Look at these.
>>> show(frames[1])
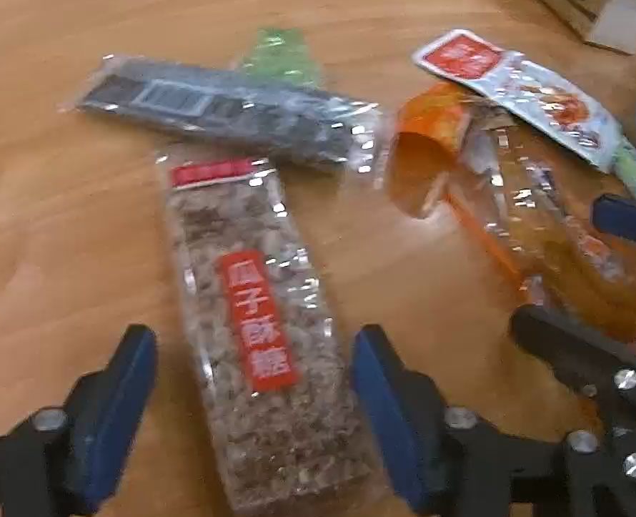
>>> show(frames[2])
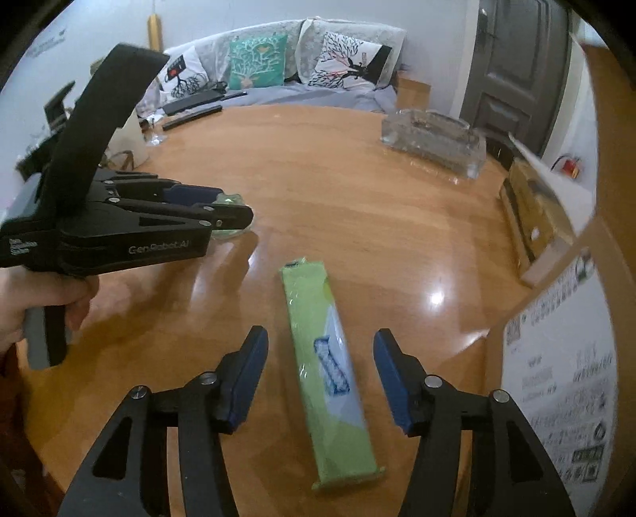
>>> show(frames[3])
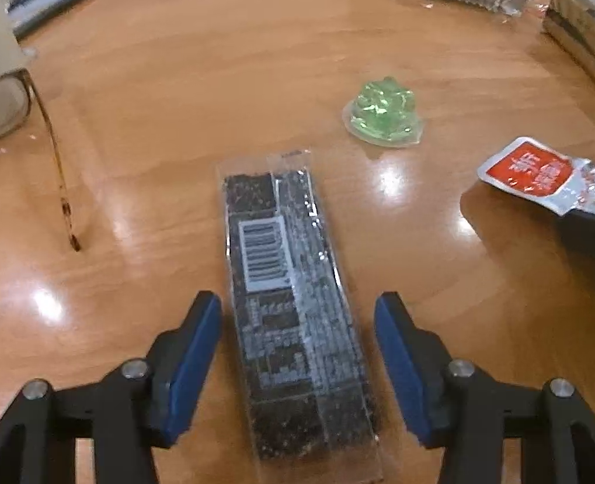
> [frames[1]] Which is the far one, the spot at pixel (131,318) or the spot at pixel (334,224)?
The spot at pixel (334,224)
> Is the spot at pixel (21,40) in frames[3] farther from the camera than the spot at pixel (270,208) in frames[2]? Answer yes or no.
Yes
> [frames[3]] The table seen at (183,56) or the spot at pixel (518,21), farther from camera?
The spot at pixel (518,21)
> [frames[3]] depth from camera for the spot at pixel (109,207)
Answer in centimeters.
15.5 centimetres
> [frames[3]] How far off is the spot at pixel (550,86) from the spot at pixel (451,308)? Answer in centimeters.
24.1 centimetres
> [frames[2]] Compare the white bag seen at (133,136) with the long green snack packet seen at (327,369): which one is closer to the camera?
The long green snack packet
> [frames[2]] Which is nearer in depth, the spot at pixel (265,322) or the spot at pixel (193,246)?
The spot at pixel (193,246)
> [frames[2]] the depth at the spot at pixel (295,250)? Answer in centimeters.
18.2 centimetres
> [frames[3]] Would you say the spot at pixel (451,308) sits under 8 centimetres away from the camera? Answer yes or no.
No
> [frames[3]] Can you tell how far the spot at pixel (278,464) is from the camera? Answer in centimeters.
10.2 centimetres
